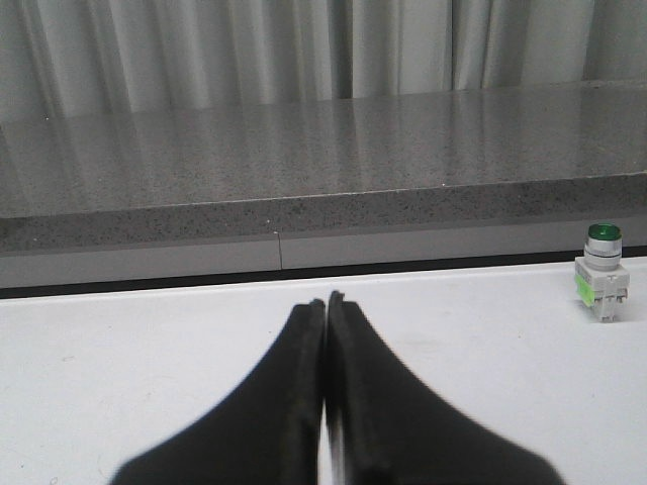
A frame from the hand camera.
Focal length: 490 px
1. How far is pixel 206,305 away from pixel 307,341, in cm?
approximately 42.4 cm
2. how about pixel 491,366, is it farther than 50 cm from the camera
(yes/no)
no
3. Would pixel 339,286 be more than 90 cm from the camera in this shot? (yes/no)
no
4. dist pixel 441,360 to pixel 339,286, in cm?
approximately 15.1 cm
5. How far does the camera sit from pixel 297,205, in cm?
approximately 50.6 cm
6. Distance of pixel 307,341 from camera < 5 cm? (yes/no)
no
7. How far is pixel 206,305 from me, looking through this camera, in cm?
approximately 50.6 cm
